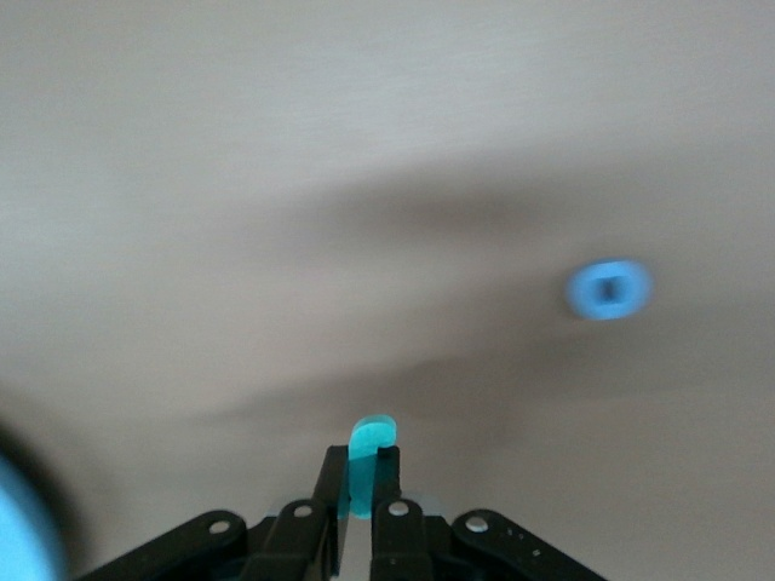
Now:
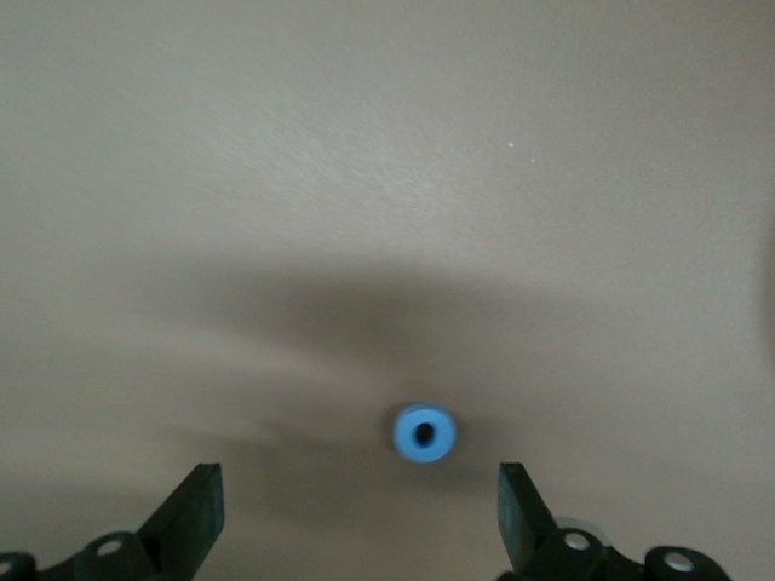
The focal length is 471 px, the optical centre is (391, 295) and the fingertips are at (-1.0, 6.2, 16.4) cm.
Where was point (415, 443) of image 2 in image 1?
[604, 302]
